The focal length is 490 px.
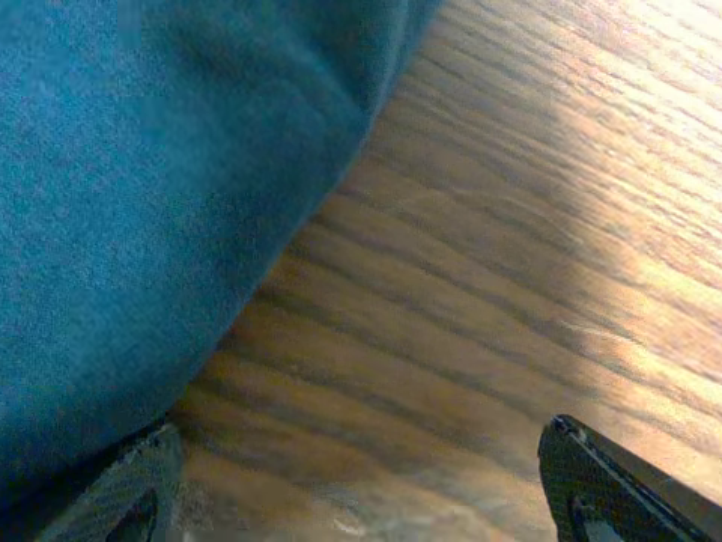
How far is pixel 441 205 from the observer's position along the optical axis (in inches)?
4.61

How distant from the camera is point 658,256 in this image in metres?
0.129

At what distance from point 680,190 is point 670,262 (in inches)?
0.81

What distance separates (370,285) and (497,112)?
2.15 inches

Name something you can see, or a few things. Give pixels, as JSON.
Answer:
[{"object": "blue cloth", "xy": [74, 197]}]

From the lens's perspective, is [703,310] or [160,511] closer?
[160,511]

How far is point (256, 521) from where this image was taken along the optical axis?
0.336 ft

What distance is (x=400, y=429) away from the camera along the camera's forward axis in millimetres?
111

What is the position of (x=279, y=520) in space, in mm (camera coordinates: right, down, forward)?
(-17, 53, 104)

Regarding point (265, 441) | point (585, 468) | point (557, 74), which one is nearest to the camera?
point (585, 468)

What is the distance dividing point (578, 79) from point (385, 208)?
0.065 m

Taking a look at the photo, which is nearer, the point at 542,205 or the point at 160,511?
the point at 160,511

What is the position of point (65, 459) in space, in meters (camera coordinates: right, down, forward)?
(-0.048, 0.030, 0.078)

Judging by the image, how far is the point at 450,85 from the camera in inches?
4.73

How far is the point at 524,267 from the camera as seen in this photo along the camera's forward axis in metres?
0.121

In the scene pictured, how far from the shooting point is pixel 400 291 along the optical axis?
0.113 metres

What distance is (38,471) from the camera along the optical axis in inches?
2.99

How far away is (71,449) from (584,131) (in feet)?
0.438
